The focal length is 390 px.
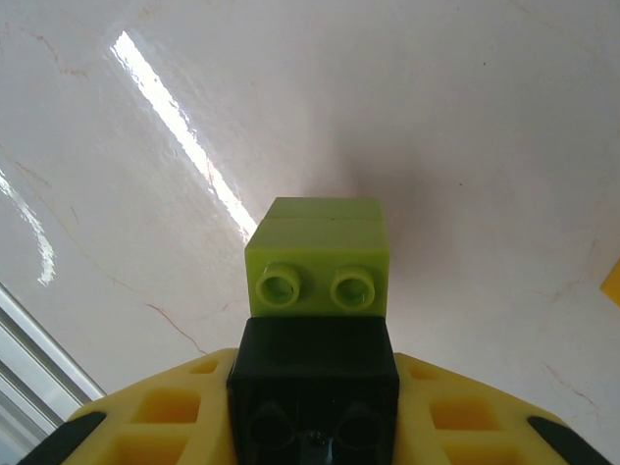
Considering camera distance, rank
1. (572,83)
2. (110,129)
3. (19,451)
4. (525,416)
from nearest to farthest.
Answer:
(525,416) < (572,83) < (110,129) < (19,451)

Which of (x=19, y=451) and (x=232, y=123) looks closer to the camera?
(x=232, y=123)

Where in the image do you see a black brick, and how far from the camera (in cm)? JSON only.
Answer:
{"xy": [313, 375], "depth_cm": 7.0}

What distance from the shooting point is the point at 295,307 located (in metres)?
0.087

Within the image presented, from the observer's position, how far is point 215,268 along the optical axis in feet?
0.581

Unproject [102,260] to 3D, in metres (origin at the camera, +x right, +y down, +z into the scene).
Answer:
(-0.099, 0.013, 0.183)

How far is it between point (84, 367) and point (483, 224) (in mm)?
218

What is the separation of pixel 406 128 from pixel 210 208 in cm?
8.7

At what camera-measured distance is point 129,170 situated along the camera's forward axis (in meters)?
0.163

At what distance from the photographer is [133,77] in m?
0.148

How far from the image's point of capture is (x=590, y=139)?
138 mm

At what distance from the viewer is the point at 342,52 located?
13.6 cm

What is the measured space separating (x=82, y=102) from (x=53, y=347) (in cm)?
13.8

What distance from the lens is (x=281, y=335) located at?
0.082 m

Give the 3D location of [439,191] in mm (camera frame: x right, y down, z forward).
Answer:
(51, -16, 152)

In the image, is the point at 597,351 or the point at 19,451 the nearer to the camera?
the point at 597,351

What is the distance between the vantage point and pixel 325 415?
72 mm

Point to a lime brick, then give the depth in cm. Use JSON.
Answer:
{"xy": [318, 257], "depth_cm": 8.3}

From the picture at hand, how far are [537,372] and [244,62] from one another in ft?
0.615
